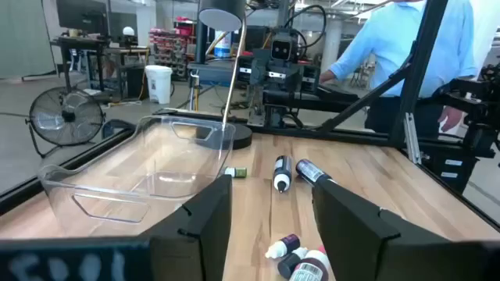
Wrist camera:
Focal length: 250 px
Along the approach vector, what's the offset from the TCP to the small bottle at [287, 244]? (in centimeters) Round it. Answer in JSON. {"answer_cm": 15}
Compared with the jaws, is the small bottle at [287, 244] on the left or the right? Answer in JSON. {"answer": "right"}
